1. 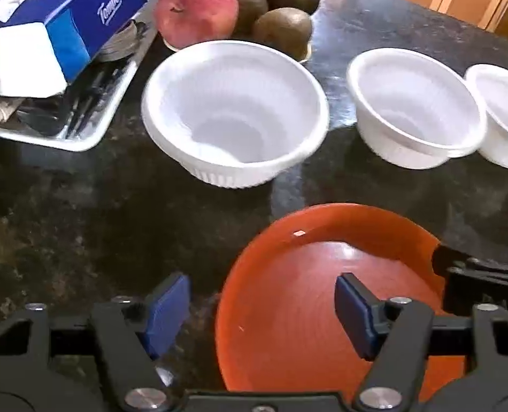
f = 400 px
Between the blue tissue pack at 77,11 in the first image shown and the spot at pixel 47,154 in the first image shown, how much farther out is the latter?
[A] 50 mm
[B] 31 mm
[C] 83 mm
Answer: A
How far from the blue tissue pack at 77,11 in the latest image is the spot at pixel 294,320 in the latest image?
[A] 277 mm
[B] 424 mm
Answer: A
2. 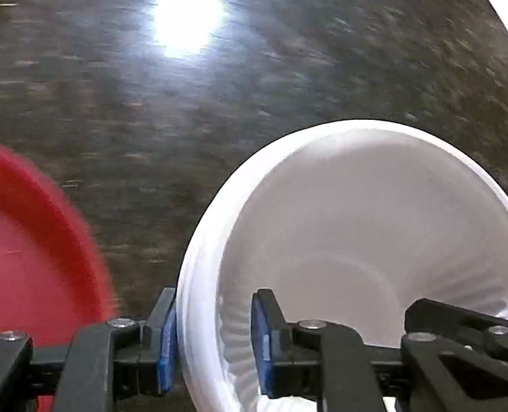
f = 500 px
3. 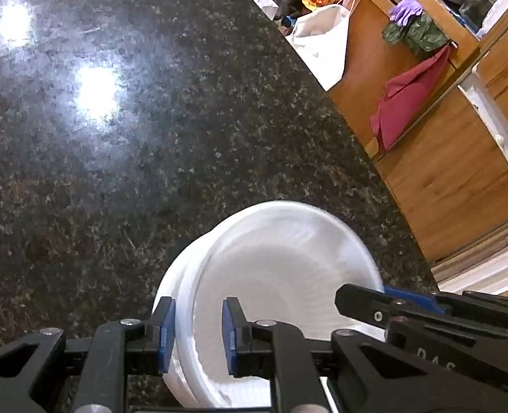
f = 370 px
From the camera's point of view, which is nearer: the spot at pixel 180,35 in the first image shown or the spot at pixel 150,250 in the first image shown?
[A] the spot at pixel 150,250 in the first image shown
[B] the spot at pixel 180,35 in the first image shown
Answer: A
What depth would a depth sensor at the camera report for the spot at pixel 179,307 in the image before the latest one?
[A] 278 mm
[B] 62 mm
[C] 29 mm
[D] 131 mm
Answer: D
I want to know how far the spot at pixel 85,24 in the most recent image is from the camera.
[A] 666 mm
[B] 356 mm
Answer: B
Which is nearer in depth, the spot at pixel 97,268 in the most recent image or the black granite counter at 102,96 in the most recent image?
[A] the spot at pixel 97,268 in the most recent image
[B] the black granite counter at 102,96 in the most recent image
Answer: A
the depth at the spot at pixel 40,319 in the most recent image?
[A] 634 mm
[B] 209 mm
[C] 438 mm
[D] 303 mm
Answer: B
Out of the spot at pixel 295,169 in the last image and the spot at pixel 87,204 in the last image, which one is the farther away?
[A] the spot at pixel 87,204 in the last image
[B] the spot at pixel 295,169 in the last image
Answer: B
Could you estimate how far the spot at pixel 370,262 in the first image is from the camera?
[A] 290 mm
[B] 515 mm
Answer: A
